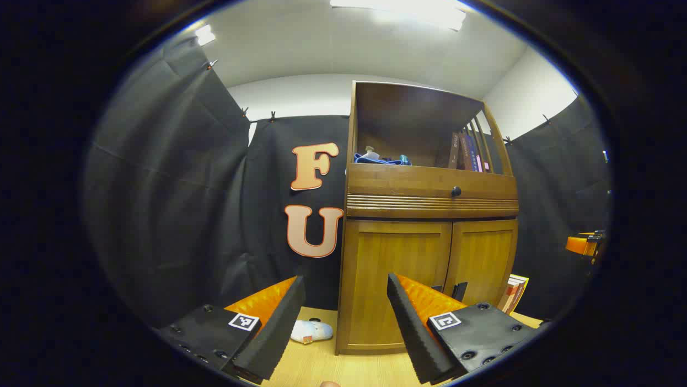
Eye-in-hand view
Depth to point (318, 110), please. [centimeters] 122.9 centimeters
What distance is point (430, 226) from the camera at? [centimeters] 39.8 centimeters
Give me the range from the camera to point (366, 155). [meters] 0.567 meters
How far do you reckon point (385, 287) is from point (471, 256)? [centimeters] 25.8 centimeters
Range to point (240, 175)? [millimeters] 908 millimeters
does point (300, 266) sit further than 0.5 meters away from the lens Yes
